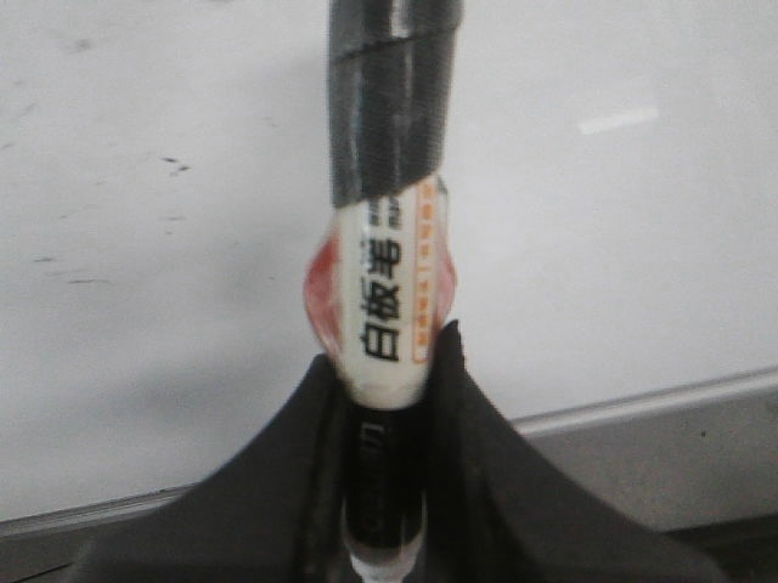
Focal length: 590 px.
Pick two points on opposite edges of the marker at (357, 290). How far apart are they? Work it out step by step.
Actual span: about 2.6 cm
Endpoints: (305, 289), (452, 292)
Apparent span = sqrt((452 - 305)^2 + (292 - 289)^2) = 147 px
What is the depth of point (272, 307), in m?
0.228
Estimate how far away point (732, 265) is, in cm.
22.9
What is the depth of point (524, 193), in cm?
20.0
